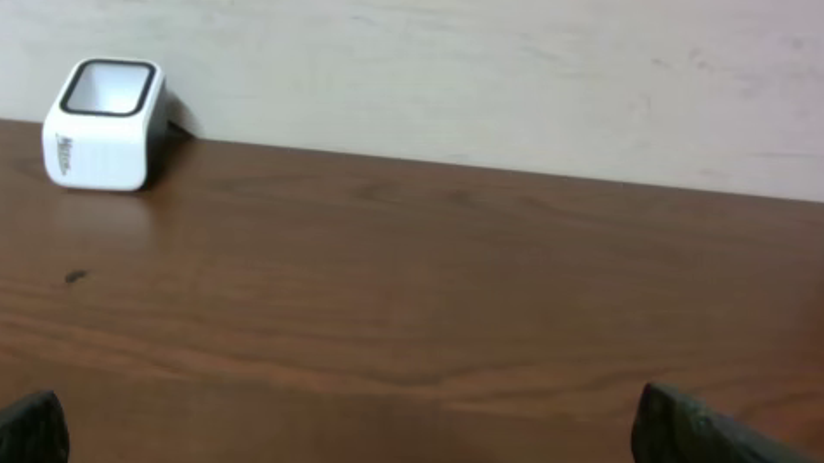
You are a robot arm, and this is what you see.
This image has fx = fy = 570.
**Question:** Jaw opening for the scanner in inches?
**Answer:** Approximately 4.0 in.

**Question:** Depth to the scanner, please. Answer in inches.
**Answer:** Approximately 18.6 in.

